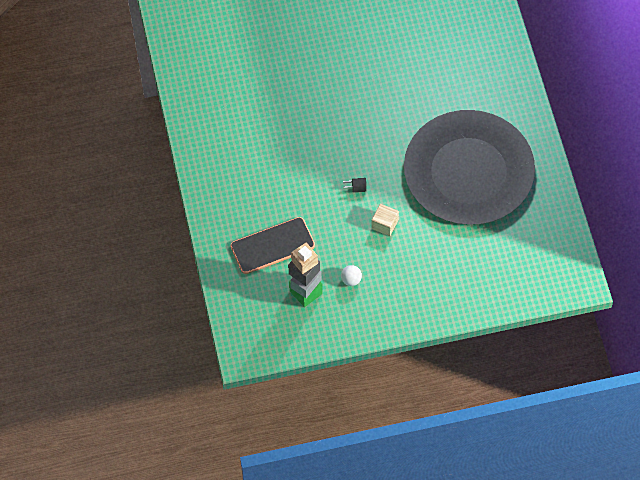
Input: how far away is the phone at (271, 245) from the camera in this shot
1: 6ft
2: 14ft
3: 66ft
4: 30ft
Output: 2: 14ft
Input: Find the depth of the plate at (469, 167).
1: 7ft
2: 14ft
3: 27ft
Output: 2: 14ft
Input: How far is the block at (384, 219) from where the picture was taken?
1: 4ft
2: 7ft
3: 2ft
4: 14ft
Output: 4: 14ft
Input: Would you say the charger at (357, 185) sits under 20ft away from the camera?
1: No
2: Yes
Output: 2: Yes
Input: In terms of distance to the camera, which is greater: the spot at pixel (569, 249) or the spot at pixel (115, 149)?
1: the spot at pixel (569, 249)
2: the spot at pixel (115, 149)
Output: 2: the spot at pixel (115, 149)
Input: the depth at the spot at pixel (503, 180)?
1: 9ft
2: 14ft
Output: 2: 14ft
